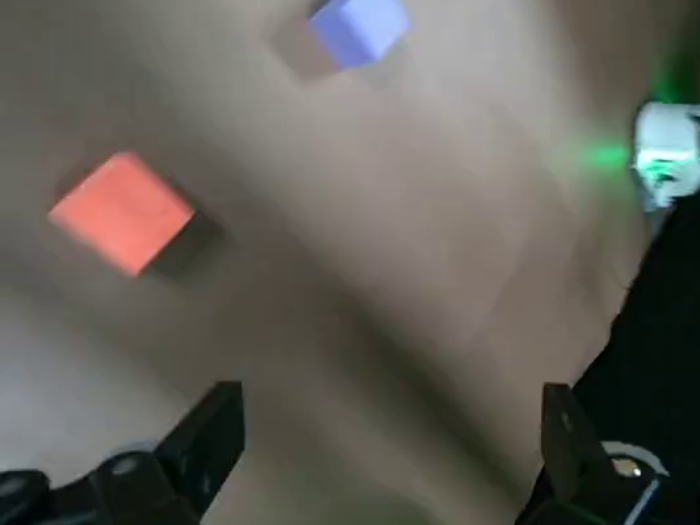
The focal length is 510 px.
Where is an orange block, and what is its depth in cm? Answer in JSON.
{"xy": [122, 210], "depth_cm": 35.5}
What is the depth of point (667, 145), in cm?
94.2
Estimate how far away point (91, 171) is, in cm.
39.0
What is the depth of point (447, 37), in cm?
63.6
